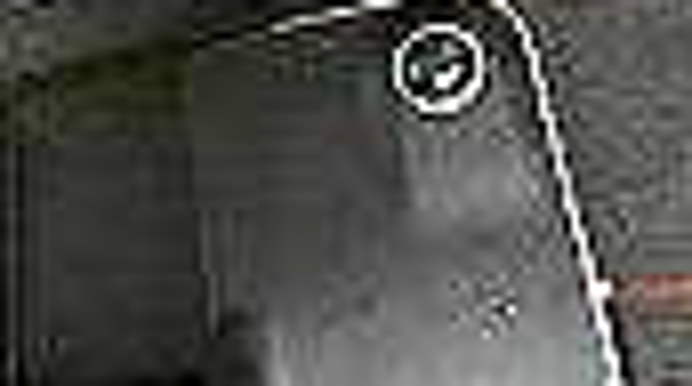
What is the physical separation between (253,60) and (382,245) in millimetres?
149

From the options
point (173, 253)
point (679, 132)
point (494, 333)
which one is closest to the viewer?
point (494, 333)

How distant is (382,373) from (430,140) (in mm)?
144

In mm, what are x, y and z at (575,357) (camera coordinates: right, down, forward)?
(121, 89, 422)

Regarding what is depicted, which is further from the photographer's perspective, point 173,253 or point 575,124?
point 575,124

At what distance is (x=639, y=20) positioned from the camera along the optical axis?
0.668 m

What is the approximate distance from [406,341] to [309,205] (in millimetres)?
100

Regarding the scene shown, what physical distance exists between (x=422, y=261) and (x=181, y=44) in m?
0.426

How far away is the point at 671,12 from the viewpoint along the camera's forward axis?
2.176 feet

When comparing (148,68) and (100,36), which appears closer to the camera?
(148,68)

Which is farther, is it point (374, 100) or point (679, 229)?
point (679, 229)

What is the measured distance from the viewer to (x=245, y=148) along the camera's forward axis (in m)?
0.469

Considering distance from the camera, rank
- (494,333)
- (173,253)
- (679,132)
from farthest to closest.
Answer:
(679,132) → (173,253) → (494,333)

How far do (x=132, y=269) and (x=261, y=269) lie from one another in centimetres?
11.5

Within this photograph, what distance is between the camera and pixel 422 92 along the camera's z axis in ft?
1.446

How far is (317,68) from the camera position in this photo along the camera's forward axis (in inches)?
18.20

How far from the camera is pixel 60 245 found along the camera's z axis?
52.7 centimetres

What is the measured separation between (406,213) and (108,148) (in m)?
0.240

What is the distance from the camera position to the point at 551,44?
0.681m

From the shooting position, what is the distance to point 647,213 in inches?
26.85

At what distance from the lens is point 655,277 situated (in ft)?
2.254

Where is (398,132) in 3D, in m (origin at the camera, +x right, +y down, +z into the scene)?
(0.031, -0.038, 0.449)

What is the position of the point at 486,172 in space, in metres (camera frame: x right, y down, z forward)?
(0.080, -0.013, 0.437)
